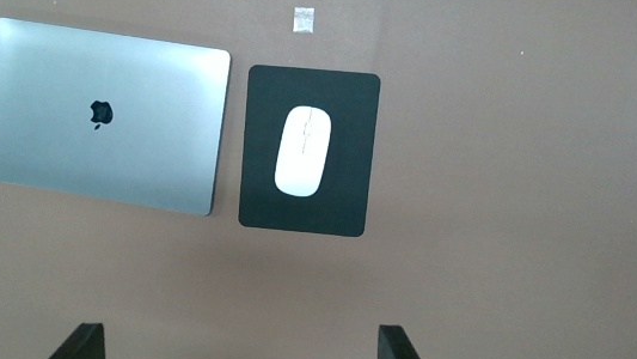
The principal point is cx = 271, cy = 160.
Along the camera axes (x right, y down, z forward), how far is the laptop from the camera in each direction? Give signed values in inches.
Answer: -8.1, -2.2, 23.0
Find the white mouse in the camera frame (x right, y down, z forward) and report its coordinates in inches.
Answer: 1.4, 0.0, 23.1
